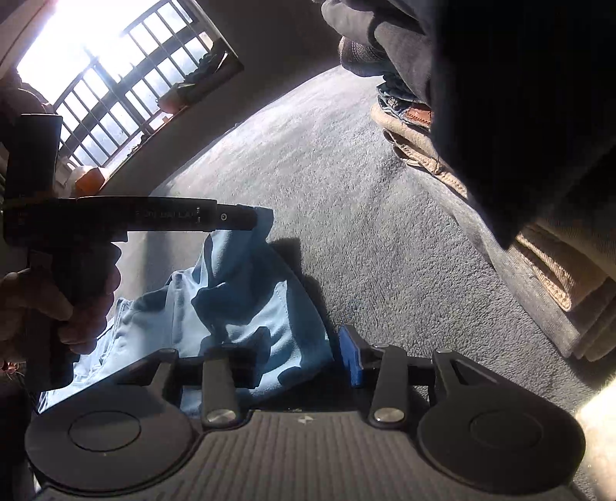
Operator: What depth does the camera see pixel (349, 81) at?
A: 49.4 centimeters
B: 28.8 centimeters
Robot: A
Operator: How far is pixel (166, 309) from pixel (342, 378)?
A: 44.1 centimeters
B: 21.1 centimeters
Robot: B
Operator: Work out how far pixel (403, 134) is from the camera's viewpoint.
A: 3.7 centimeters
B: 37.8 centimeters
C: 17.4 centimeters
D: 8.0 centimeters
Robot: C
